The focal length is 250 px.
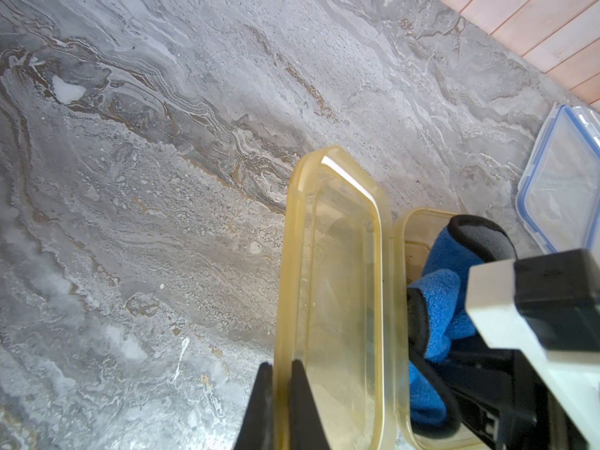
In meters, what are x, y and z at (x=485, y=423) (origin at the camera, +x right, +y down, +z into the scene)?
(0.110, 0.111, 0.155)

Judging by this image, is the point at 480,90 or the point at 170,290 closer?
the point at 170,290

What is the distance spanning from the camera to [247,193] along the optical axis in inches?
8.66

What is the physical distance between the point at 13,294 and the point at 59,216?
0.053 m

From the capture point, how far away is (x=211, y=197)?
0.682 ft

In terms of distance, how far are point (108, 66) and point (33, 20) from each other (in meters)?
0.055

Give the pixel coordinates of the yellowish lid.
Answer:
(336,273)

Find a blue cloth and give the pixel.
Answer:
[442, 295]

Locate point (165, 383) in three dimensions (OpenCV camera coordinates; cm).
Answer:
(-9.7, 10.7, 17.4)

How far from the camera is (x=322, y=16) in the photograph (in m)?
0.283

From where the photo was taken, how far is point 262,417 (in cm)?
6.5

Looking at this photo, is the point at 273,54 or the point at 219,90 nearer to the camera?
the point at 219,90

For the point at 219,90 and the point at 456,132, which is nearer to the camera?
the point at 219,90

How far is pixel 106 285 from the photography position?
17.1cm

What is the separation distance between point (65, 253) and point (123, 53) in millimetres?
154

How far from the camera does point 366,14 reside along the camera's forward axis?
30.8 centimetres

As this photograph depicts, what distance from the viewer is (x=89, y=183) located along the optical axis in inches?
6.96

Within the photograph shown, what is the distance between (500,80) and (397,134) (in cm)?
22.4

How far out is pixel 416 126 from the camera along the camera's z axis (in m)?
0.309
